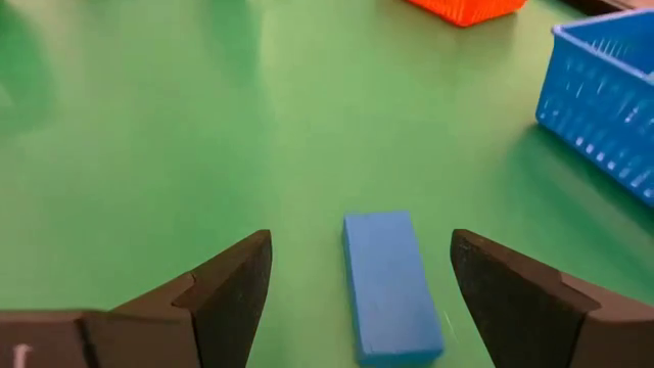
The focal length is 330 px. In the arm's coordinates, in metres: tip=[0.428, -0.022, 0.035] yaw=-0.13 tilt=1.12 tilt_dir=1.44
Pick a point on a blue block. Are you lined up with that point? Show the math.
Blue block: at (388, 286)
Going straight down, the gripper lands at: (354, 281)
Gap right in the image ≈ 0.013 m
Gap up in the image ≈ -0.001 m
Image right, in the arm's axes = (cos(yaw), sin(yaw)) = (cos(-0.13), sin(-0.13)) = (0.992, -0.130)
Image up, in the arm's axes = (-sin(yaw), cos(yaw)) = (0.130, 0.992)
Move = gap right × image right + gap up × image up = 0.013 × (0.992, -0.130) + (-0.001) × (0.130, 0.992) = (0.013, -0.003) m
Goal = tip + move = (0.428, -0.022) + (0.013, -0.003) = (0.441, -0.025) m
Distance to move = √(0.013² + (-0.003)²) = 0.013 m
Lined up (within 0.02 m)? 0.013 < 0.02, so yes
